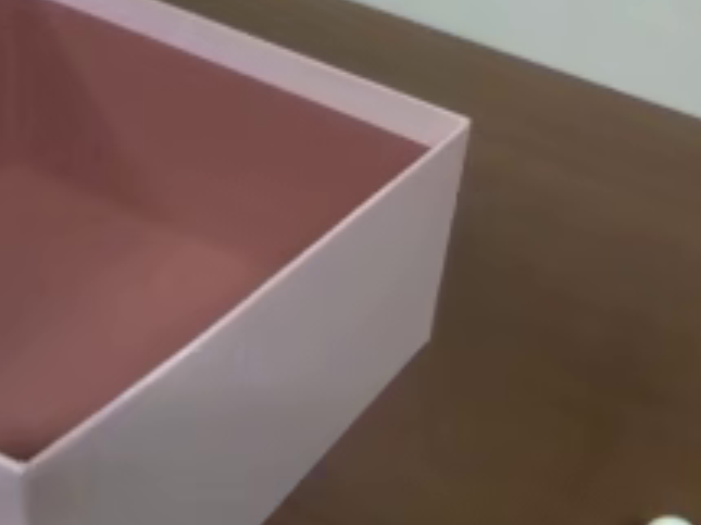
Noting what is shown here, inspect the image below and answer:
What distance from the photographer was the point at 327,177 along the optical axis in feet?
1.279

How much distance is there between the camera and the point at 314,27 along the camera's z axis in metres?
0.633

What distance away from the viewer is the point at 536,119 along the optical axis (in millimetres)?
571

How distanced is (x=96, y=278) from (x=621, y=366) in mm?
196

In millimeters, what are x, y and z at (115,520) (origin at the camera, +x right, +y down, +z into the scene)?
(-48, 55, 247)

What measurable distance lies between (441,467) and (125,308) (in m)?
0.129

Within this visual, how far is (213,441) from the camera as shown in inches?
10.76

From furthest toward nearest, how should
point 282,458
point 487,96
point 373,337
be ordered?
point 487,96
point 373,337
point 282,458

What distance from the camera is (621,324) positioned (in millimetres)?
422

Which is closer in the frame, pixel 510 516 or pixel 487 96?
pixel 510 516

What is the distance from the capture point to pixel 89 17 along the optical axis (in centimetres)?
40.8

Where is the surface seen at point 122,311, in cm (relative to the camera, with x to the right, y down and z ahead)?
(-7.6, 1.6, 40.0)

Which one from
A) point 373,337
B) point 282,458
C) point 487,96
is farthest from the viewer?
point 487,96

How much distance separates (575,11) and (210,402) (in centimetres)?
43.0

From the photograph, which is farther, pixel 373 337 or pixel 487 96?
pixel 487 96

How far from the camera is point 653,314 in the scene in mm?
432

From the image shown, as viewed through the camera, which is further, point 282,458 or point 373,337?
point 373,337

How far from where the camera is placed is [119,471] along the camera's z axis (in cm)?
23.9

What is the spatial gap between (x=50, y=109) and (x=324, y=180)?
119mm

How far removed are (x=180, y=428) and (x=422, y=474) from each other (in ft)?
0.367

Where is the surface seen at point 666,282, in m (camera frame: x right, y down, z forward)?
(0.139, 0.009, 0.451)

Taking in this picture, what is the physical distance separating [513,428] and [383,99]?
12.1 cm

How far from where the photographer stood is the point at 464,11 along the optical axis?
650mm
